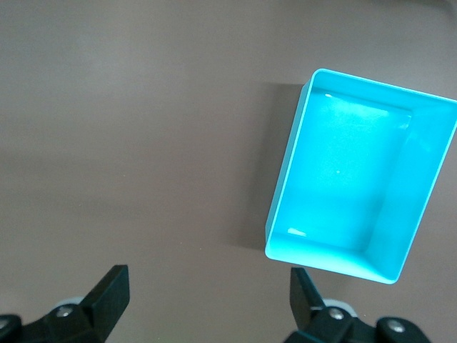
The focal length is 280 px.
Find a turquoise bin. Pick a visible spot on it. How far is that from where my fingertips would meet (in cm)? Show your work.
Where the fingertips would meet: at (212, 273), depth ≈ 16.4 cm
Turquoise bin: at (368, 143), depth ≈ 53.6 cm
Forward = object depth - fingertip depth = 53.6 - 16.4 = 37.2 cm
Right of the fingertips ≈ 28.1 cm
Down from the fingertips ≈ -11.7 cm
Distance = sqrt(forward^2 + right^2 + down^2) = sqrt(37.2^2 + 28.1^2 + (-11.7)^2) = 48.1 cm
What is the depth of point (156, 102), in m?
0.526
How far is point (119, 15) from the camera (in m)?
0.498
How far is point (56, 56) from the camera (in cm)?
51.3
